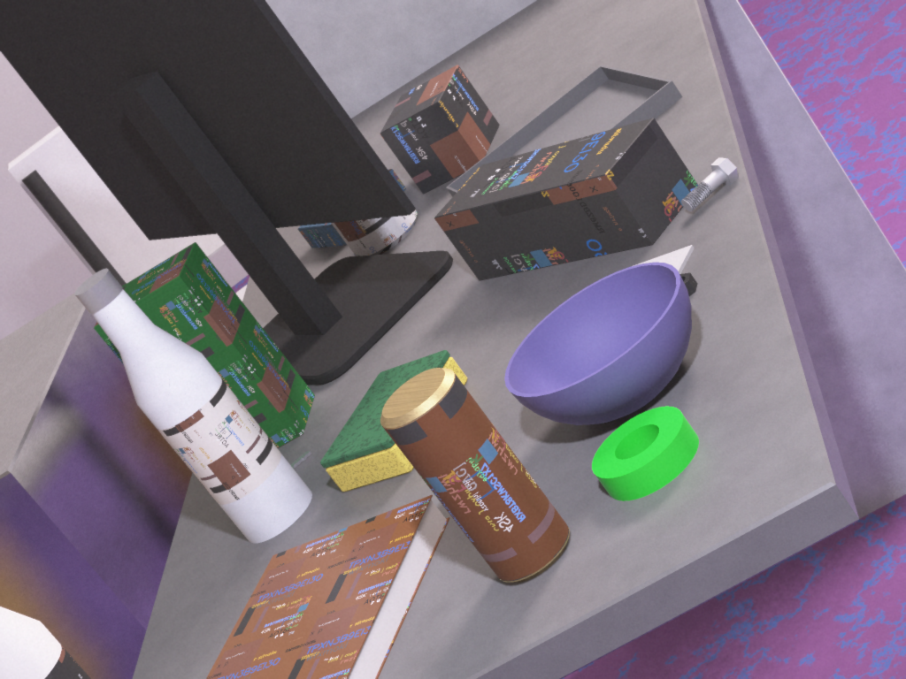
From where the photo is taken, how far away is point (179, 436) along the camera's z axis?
148.7cm

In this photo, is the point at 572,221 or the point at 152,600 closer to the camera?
the point at 572,221

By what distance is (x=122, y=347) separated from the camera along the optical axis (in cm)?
147.4

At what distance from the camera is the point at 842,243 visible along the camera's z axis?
2.441m

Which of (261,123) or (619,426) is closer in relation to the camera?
(619,426)

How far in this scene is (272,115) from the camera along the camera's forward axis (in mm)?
1619

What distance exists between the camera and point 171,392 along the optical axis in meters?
1.471

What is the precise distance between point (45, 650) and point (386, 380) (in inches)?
15.43

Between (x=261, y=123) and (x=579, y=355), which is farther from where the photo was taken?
(x=261, y=123)

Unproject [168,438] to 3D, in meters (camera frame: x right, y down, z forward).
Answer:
(-0.208, 0.072, 1.495)

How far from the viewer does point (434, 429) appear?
118.7 cm

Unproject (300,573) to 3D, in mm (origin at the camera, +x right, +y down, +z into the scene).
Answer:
(-103, 158, 1383)

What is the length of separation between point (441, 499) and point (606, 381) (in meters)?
0.140

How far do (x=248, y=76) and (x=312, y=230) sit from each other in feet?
1.443

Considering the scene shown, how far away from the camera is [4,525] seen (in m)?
2.932

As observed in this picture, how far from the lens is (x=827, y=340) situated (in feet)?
8.192

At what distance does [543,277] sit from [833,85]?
2.350 meters
